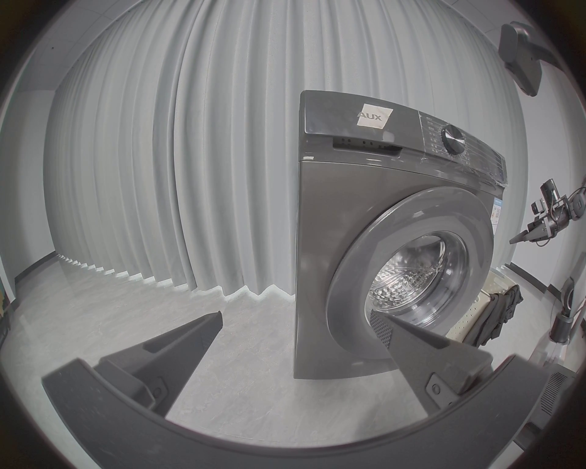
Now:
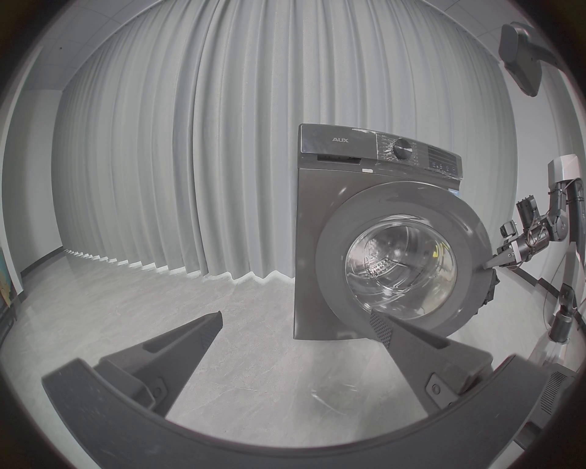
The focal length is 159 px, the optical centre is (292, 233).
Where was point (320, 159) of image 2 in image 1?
[338, 146]
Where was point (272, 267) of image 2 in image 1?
[269, 281]
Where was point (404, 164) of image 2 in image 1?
[456, 162]
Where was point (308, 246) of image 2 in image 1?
[315, 282]
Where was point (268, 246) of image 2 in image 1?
[264, 259]
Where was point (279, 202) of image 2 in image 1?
[276, 208]
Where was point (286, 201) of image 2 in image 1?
[285, 207]
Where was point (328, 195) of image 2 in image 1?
[350, 206]
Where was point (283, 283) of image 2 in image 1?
[281, 301]
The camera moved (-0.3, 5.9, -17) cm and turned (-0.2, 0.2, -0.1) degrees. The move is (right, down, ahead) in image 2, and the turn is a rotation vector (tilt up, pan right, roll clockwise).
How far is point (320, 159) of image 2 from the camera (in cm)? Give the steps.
In image 1: (338, 146)
Lens distortion: too large to triangulate
Depth: about 39.6 cm
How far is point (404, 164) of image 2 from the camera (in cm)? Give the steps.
In image 1: (456, 162)
Lens distortion: too large to triangulate
Depth: about 37.8 cm
